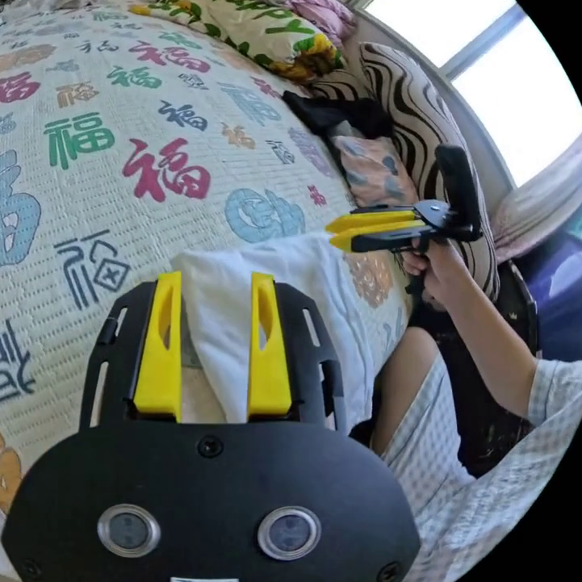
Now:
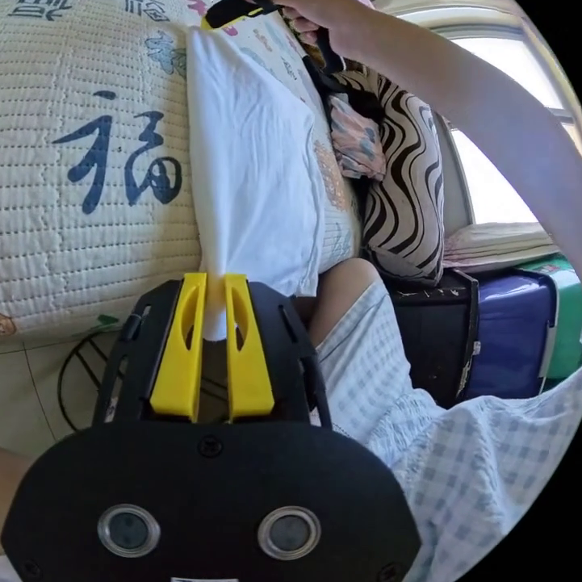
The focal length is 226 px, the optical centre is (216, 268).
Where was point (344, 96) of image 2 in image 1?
[345, 126]
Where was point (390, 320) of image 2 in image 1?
[448, 405]
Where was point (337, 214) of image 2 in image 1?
[383, 308]
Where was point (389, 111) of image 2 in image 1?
[396, 115]
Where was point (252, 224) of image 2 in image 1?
hidden
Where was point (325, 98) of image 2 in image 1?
[328, 140]
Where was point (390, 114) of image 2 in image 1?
[398, 118]
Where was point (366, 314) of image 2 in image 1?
[424, 411]
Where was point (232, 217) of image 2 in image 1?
hidden
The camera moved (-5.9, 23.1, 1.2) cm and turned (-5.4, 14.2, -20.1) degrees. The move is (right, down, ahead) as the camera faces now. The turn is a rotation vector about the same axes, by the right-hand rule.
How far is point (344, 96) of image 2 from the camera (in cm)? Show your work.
Same point in image 1: (345, 126)
Lens distortion: too large to triangulate
Estimated depth: about 51.8 cm
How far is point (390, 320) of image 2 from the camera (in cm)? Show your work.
Same point in image 1: (448, 405)
Lens distortion: too large to triangulate
Estimated depth: about 31.1 cm
